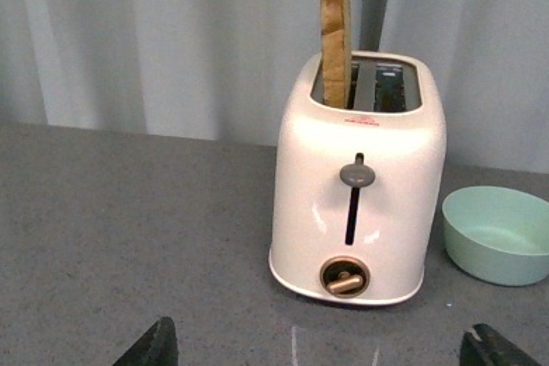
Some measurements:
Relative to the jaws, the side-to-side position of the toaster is 53mm right.
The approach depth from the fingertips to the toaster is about 266mm.
